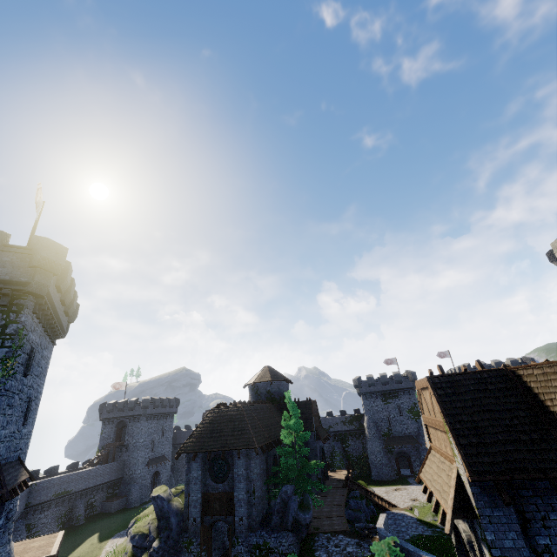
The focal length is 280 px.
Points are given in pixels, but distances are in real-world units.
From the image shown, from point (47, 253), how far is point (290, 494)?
23.0m

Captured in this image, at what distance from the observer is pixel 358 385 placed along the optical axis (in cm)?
5503

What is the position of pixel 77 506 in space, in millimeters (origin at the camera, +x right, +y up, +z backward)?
(-30208, -34402, -41938)

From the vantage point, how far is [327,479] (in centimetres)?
3375

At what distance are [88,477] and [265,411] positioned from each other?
121ft

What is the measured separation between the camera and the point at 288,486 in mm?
20984

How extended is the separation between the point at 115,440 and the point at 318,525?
4914 centimetres

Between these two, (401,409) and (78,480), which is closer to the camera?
(78,480)

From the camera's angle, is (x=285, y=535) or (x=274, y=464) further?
(x=274, y=464)

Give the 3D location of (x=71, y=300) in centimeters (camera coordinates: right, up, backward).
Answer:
(-1635, -176, -2203)

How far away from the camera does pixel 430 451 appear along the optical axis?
1362 centimetres

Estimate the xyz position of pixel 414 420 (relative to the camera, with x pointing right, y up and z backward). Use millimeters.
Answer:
(24957, -26074, -51031)

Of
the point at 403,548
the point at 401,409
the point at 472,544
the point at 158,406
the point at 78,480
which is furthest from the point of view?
the point at 158,406

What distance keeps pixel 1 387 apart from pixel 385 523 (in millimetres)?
25278

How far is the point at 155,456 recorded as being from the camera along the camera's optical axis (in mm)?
54812

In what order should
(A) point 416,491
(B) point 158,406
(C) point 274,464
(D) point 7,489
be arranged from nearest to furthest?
(D) point 7,489, (C) point 274,464, (A) point 416,491, (B) point 158,406

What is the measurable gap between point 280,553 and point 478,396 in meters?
17.8

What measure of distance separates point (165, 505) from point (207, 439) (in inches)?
218

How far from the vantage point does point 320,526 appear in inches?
842

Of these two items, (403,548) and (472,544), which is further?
(403,548)

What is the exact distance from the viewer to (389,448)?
50.4 metres

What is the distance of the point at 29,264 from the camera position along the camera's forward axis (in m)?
15.5

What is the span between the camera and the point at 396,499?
123ft
